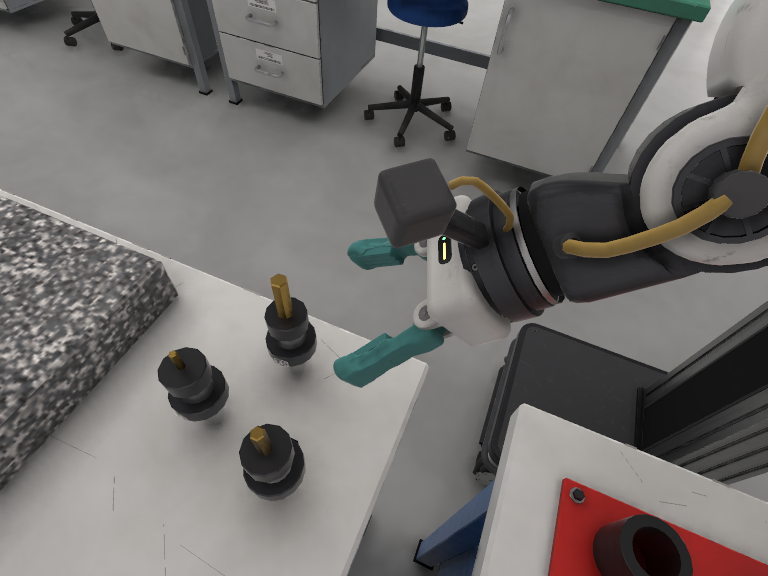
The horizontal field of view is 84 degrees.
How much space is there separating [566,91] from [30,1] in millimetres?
2894

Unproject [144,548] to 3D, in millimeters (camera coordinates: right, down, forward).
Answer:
(-191, 208, 338)

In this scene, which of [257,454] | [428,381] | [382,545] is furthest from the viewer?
[428,381]

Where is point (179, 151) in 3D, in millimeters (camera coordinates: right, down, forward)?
(-911, -608, 1889)

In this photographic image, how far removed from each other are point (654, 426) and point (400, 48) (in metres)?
2.511

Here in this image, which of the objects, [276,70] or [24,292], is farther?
[276,70]

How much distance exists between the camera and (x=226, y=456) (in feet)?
1.259

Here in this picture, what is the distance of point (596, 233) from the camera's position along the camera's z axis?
0.576 ft

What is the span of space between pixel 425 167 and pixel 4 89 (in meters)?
2.849

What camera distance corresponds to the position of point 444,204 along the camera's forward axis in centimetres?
15.3

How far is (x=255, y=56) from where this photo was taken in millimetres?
1867

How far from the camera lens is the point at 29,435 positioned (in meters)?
0.361

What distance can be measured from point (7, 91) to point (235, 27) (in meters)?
1.251

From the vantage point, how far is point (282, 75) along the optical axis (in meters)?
1.866

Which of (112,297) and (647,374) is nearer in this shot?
(112,297)

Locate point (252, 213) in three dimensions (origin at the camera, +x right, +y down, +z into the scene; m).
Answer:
(-0.524, -0.297, 1.688)

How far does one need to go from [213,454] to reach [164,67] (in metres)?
2.571

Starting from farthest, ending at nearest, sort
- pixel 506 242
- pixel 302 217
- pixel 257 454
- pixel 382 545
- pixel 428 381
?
pixel 302 217
pixel 428 381
pixel 382 545
pixel 257 454
pixel 506 242

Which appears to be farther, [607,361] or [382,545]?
[607,361]

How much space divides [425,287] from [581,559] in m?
1.198

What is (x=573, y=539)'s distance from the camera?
0.355m

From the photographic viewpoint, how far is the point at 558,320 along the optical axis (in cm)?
147.6

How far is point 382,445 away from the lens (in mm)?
399
